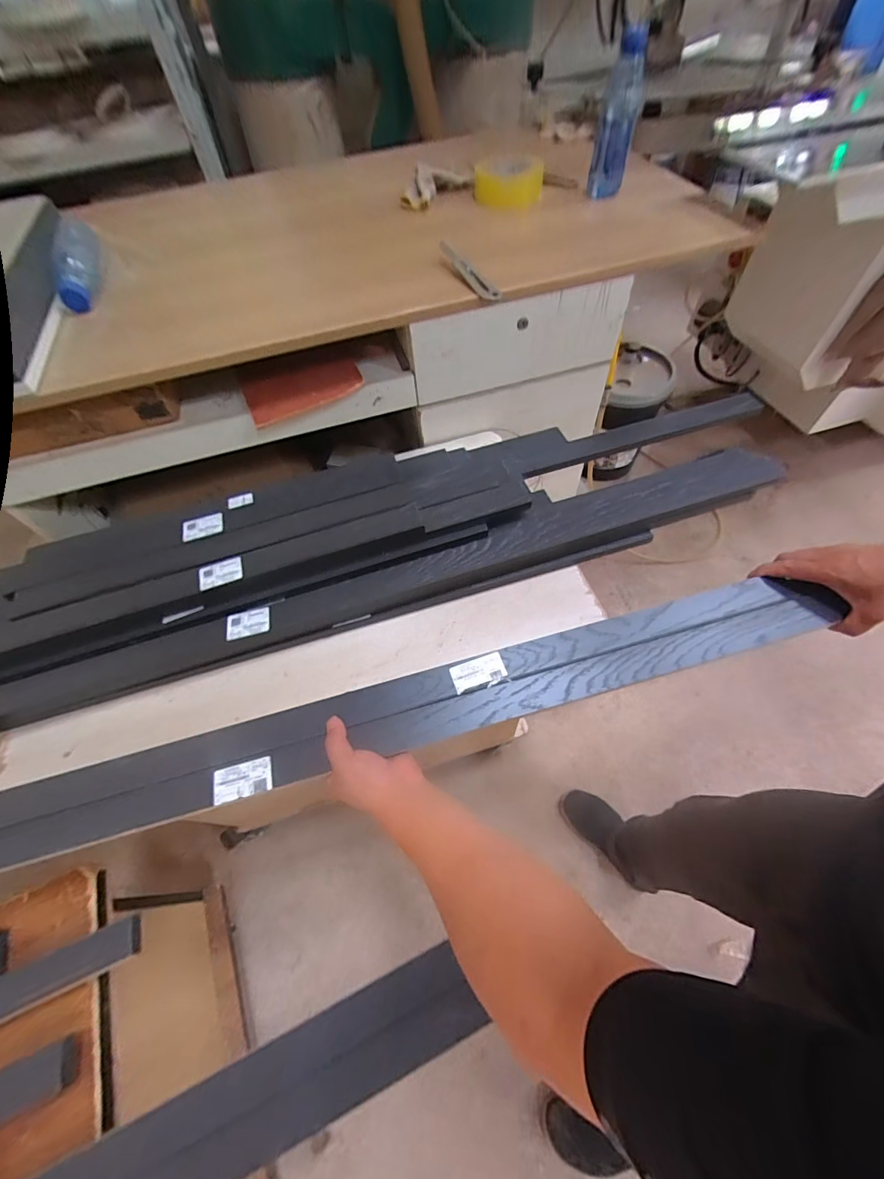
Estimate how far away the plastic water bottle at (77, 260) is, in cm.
75.8
